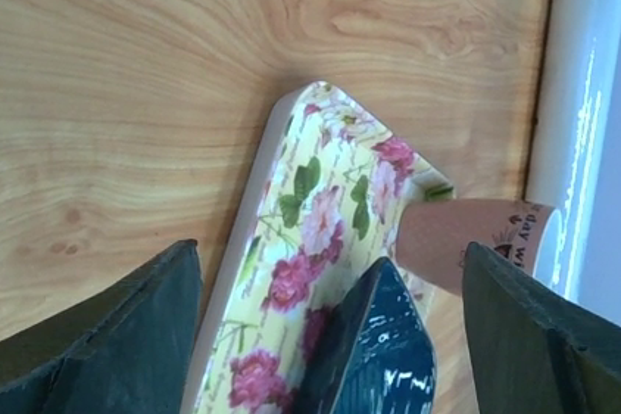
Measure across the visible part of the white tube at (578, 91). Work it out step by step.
Physical size: about 6.4 cm
Edge pixels: (540, 85), (610, 97)
Size in pixels = sqrt((610 - 540)^2 + (97 - 85)^2) = 71 px
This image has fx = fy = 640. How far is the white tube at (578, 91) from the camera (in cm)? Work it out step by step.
Depth = focal length * physical size / size in pixels = 640 * 6.4 / 71 = 57.7 cm
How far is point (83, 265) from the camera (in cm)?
21.1
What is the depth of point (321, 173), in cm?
31.6
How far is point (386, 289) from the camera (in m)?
0.323
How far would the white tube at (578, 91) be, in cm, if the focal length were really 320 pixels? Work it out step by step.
Depth = focal length * physical size / size in pixels = 320 * 6.4 / 71 = 28.8 cm
